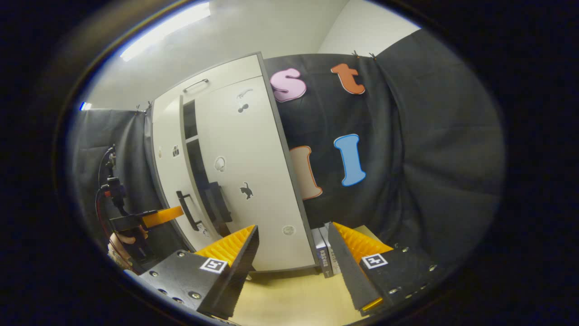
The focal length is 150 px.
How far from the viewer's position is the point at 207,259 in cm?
6.3

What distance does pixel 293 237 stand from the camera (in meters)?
0.41

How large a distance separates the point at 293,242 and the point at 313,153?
1.571 ft

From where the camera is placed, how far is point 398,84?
1.968 feet

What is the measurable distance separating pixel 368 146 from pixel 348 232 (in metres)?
0.73

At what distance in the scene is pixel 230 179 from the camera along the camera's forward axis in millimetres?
399

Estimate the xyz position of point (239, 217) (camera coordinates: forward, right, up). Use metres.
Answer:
(0.404, -0.158, -0.180)

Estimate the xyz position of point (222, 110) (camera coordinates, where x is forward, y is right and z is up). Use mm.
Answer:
(394, -215, 200)

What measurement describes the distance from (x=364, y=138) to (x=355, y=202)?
0.41 metres

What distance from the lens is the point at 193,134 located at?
44.2 cm

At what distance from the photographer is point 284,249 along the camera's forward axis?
41.2 cm

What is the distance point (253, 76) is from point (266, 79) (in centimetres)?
5.0

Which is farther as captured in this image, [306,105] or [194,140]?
[306,105]

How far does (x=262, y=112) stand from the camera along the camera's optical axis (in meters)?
0.40

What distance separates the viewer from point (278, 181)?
40.1 centimetres

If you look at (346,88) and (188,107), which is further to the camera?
(346,88)

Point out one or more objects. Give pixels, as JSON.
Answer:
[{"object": "ceiling strip light", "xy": [162, 30]}]

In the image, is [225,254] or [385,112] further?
[385,112]
